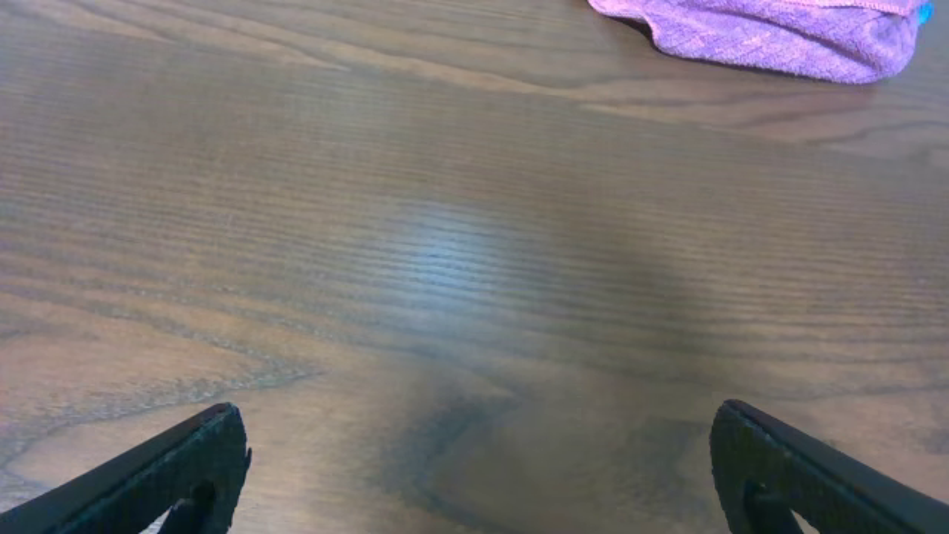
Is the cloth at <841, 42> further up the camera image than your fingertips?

yes

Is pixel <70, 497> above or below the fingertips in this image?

below

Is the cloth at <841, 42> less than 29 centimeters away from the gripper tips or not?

no

